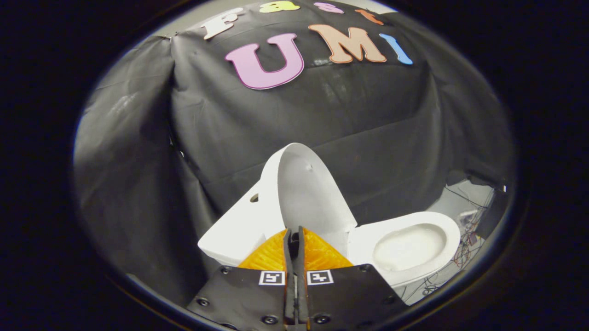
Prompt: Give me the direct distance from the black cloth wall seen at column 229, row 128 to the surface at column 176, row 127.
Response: 0.273 m.

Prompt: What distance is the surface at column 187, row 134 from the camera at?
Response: 0.500 m.

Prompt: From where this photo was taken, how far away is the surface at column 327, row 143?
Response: 0.600 m.

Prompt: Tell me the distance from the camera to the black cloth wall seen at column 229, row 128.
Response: 0.532 m.

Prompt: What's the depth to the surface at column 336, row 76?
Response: 0.486 m.

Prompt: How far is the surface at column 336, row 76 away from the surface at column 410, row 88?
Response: 0.466 m.

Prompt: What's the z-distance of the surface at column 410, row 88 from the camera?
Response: 0.519 m.

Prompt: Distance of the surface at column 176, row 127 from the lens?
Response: 0.478 m.

